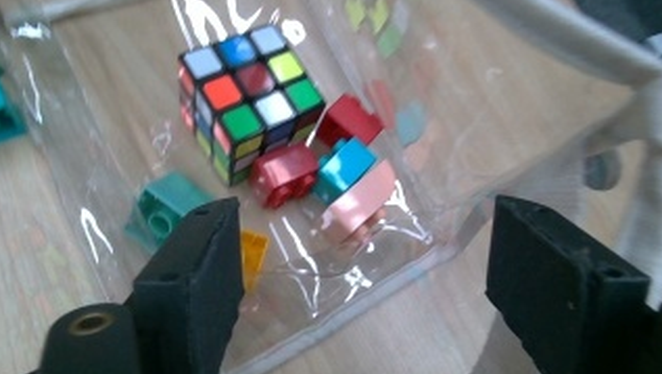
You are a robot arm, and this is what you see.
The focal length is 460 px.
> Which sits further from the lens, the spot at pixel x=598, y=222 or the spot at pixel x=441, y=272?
the spot at pixel x=598, y=222
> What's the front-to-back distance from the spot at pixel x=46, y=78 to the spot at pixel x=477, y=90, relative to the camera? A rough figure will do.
about 8 centimeters
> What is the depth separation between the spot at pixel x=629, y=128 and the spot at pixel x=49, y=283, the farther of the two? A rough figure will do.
about 13 centimeters
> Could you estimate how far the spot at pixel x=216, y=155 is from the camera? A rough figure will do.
about 25 centimeters
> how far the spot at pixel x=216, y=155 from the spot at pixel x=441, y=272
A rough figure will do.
about 15 centimeters
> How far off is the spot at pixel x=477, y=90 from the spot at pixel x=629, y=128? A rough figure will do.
about 26 centimeters
